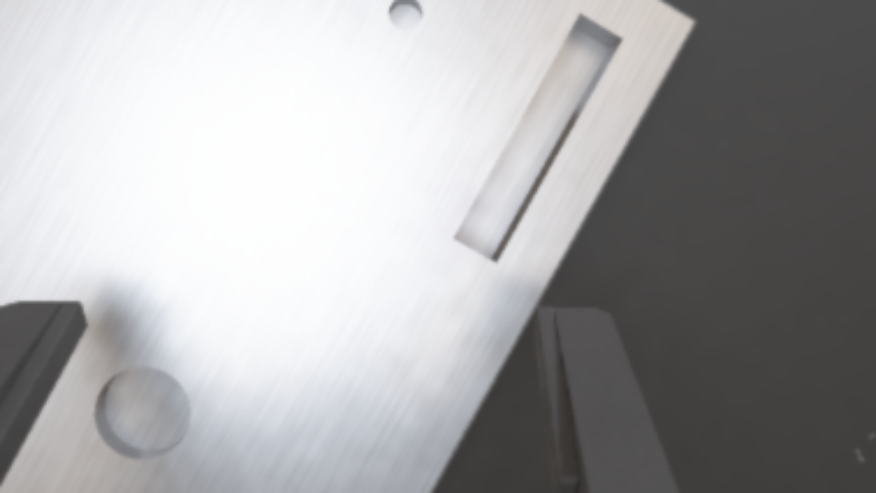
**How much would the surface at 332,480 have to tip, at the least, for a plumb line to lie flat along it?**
90°.

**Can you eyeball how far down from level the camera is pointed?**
86°.

